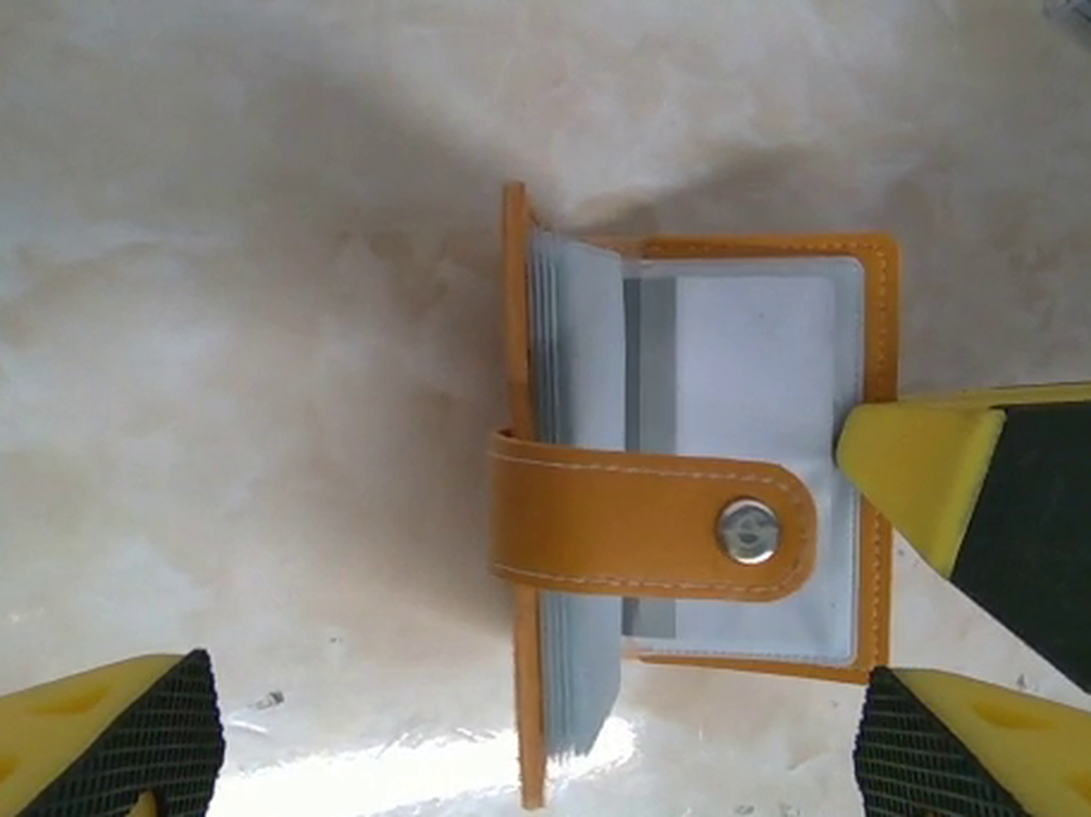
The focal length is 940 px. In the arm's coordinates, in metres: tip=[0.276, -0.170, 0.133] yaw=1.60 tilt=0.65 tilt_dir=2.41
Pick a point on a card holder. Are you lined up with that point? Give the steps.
Card holder: pixel (679, 524)
Spot straight below the gripper: (276, 526)
Offset right in the picture ≈ 0.041 m
Offset up in the picture ≈ 0.011 m
Picture right, in the arm's axes = (cos(yaw), sin(yaw)) = (cos(1.60), sin(1.60)) = (-0.029, 1.000)
Picture up, in the arm's axes = (-sin(yaw), cos(yaw)) = (-1.000, -0.029)
Move = offset right * picture right + offset up * picture up = 0.041 * (-0.029, 1.000) + 0.011 * (-1.000, -0.029) = (-0.012, 0.041) m
Target = tip + move = (0.276, -0.170) + (-0.012, 0.041) = (0.264, -0.129) m
Distance to move = sqrt((-0.012)^2 + 0.041^2) = 0.043 m
Lined up (within 0.02 m)? 0.043 >= 0.02, so no
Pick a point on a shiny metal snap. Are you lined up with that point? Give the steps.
Shiny metal snap: pixel (748, 524)
Spot straight below the gripper: (276, 526)
Offset right in the picture ≈ 0.049 m
Offset up in the picture ≈ 0.012 m
Picture right, in the arm's axes = (cos(yaw), sin(yaw)) = (cos(1.60), sin(1.60)) = (-0.029, 1.000)
Picture up, in the arm's axes = (-sin(yaw), cos(yaw)) = (-1.000, -0.029)
Move = offset right * picture right + offset up * picture up = 0.049 * (-0.029, 1.000) + 0.012 * (-1.000, -0.029) = (-0.013, 0.049) m
Target = tip + move = (0.276, -0.170) + (-0.013, 0.049) = (0.263, -0.121) m
Distance to move = sqrt((-0.013)^2 + 0.049^2) = 0.051 m
Lined up (within 0.02 m)? 0.051 >= 0.02, so no
